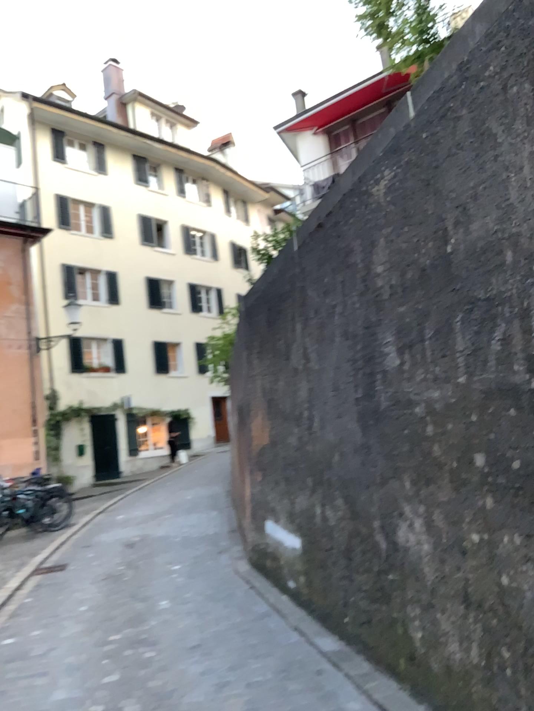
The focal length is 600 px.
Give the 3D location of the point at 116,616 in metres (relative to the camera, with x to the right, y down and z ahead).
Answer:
(-1.18, 2.14, 4.75)

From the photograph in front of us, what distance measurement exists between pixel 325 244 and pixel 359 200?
55 centimetres

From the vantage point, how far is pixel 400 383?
3.08 m

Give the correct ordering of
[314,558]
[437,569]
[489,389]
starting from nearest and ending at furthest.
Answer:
[489,389]
[437,569]
[314,558]

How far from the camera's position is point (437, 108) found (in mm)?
2805

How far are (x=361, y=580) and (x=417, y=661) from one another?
63 cm

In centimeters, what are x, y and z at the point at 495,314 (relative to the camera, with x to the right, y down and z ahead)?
(91, -14, 238)

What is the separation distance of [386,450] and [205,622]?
2.23 meters

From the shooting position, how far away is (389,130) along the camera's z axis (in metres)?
3.24

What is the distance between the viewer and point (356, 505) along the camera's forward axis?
352cm

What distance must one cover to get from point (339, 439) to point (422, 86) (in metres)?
2.06

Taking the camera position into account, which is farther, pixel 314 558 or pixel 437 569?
pixel 314 558

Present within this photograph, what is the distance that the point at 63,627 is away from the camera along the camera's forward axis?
15.2 ft

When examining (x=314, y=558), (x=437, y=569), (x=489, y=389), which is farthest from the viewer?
(x=314, y=558)

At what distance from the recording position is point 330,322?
3.94 meters

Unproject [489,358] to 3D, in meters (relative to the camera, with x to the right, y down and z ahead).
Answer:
(0.90, 0.04, 2.40)

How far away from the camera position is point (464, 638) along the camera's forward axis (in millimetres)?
2477

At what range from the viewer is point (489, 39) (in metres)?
2.42

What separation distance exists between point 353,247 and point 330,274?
1.16ft

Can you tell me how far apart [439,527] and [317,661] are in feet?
4.88

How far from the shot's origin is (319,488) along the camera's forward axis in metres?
4.04
